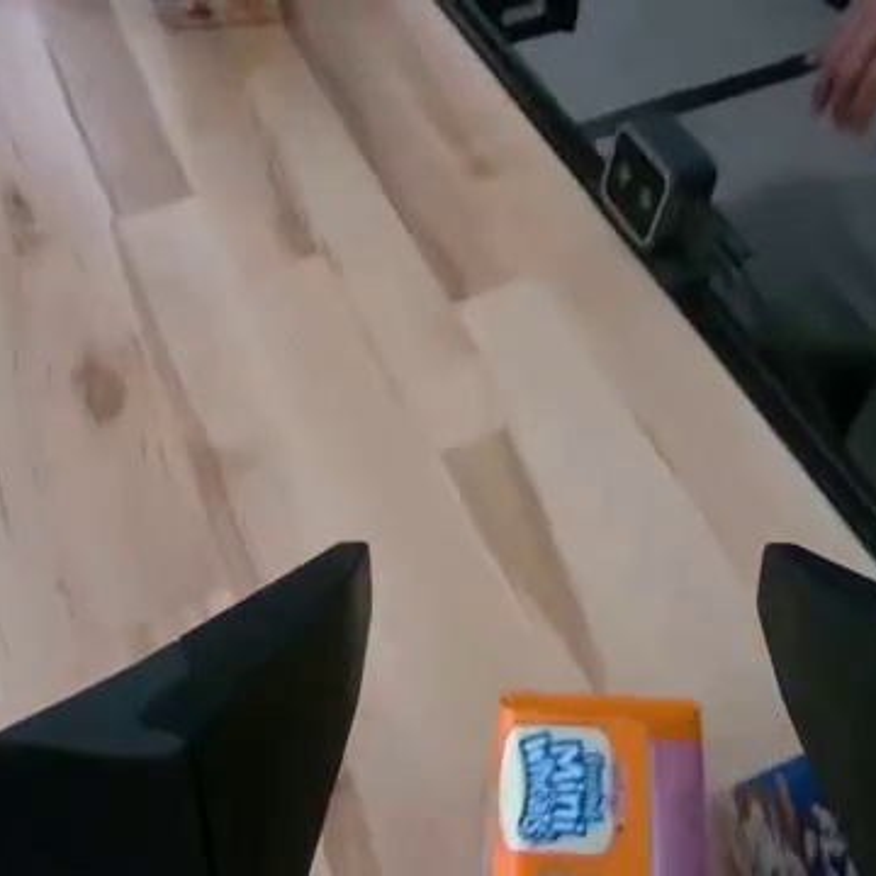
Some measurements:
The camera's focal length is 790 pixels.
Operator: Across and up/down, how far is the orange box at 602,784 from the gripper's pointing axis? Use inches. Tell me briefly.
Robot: Move the gripper 0.3 inches right and 2.3 inches down.
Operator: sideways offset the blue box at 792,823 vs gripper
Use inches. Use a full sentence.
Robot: The arm's lateral step to align the jaws with the blue box at 792,823 is 2.6 inches right.
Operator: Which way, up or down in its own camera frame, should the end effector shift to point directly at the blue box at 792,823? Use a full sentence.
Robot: The gripper, to aim squarely at the blue box at 792,823, must move in the image down.
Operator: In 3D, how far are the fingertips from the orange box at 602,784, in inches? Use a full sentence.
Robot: The distance from the fingertips to the orange box at 602,784 is 2.4 inches.
